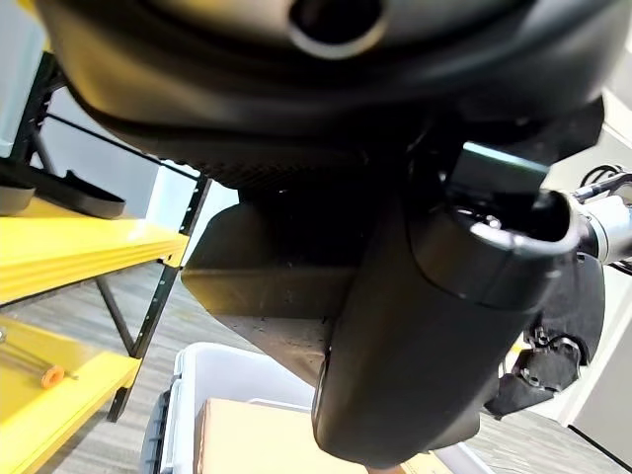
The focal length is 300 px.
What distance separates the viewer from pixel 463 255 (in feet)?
0.16

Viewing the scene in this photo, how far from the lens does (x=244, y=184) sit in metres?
0.08

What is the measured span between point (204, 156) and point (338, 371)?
5.9cm

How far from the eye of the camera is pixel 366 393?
2.81 inches

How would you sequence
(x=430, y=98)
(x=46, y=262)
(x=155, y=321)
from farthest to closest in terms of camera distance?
(x=155, y=321), (x=46, y=262), (x=430, y=98)

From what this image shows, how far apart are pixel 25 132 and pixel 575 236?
48.31 inches

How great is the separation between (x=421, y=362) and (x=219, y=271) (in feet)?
0.22

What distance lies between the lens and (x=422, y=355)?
61 millimetres

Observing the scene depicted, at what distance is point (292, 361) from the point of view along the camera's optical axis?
0.11 metres

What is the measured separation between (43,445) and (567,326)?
0.78 m

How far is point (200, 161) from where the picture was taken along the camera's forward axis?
6.3 centimetres

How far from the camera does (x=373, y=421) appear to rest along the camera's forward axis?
0.08 m

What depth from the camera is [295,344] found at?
0.331 ft

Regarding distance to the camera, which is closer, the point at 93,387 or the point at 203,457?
the point at 203,457

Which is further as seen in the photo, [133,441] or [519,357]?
[133,441]

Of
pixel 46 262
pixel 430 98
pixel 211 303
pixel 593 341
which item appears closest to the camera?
pixel 430 98

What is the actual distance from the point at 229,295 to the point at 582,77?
0.10 meters

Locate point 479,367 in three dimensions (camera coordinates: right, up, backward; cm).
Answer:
(3.1, -2.4, -6.1)

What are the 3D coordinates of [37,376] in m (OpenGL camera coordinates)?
(-0.646, -0.277, -0.658)

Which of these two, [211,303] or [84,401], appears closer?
[211,303]

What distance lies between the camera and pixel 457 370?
0.204 ft

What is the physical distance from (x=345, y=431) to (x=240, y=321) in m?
0.05

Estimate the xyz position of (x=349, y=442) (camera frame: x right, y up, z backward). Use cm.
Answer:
(0.5, -5.4, -8.4)
